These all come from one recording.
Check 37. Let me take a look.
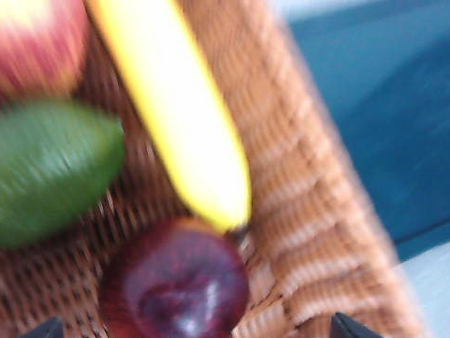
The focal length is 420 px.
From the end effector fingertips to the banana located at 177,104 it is 111mm.
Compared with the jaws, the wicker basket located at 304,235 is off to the right.
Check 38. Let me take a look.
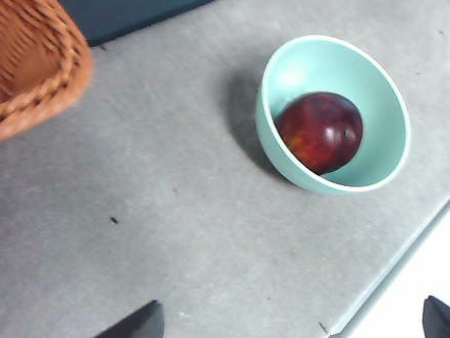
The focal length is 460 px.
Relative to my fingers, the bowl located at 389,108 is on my right.
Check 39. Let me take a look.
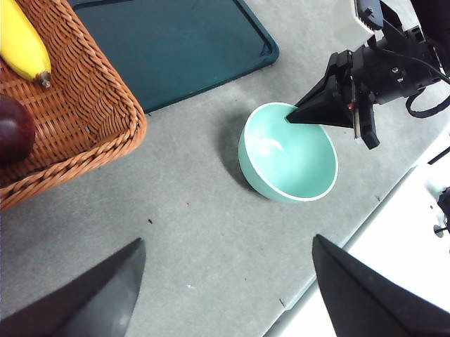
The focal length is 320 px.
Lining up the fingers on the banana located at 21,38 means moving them 184mm to the left and 81mm up.
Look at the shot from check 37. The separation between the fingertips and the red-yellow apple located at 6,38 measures 137mm.
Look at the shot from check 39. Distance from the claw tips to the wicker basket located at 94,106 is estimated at 238mm.
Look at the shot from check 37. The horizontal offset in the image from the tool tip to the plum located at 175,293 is 10mm to the left.
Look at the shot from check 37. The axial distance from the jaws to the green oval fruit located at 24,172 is 58mm.
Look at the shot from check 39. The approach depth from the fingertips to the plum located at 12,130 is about 126mm.
